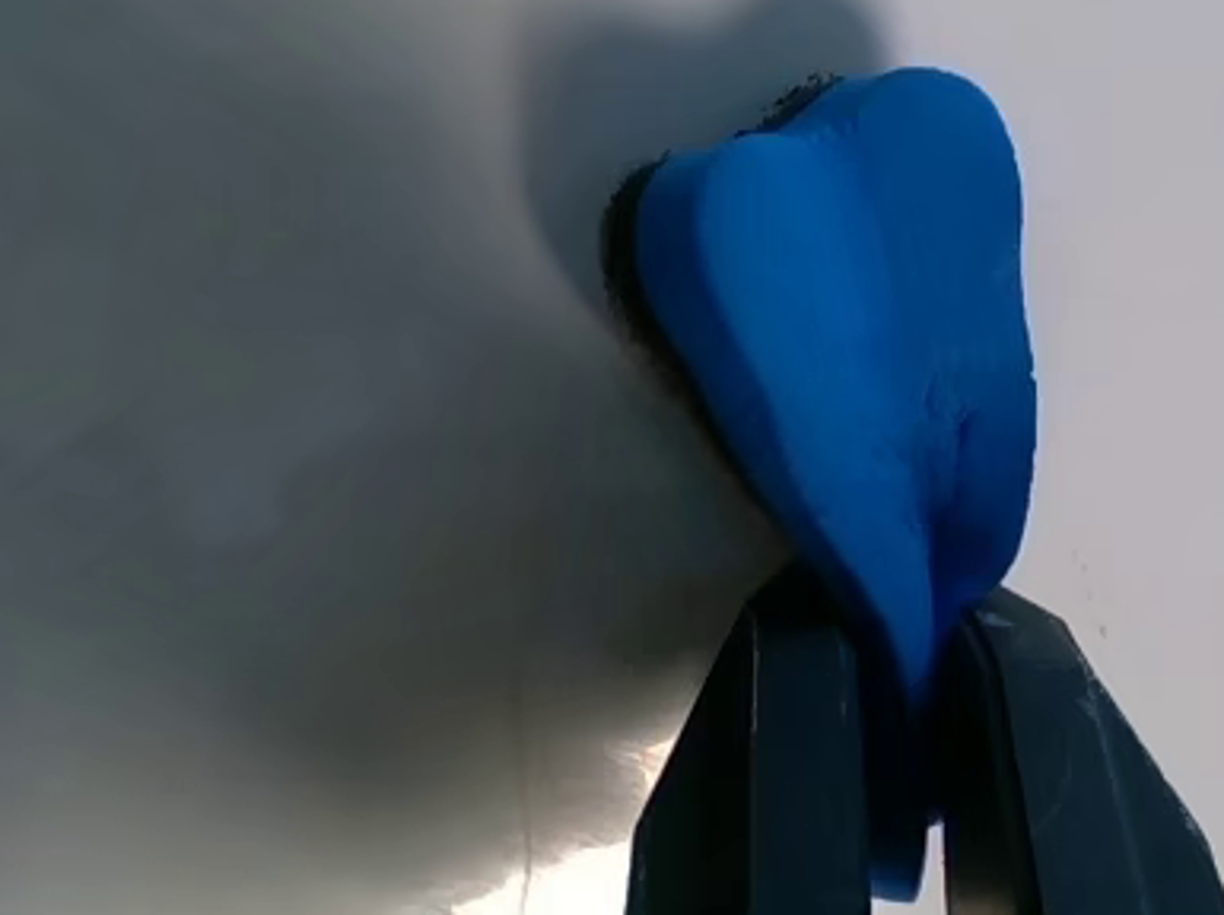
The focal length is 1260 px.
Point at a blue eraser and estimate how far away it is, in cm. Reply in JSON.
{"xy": [859, 290], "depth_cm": 10.3}
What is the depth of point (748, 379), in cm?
10.1
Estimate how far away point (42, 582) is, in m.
0.099
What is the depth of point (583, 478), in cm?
11.9
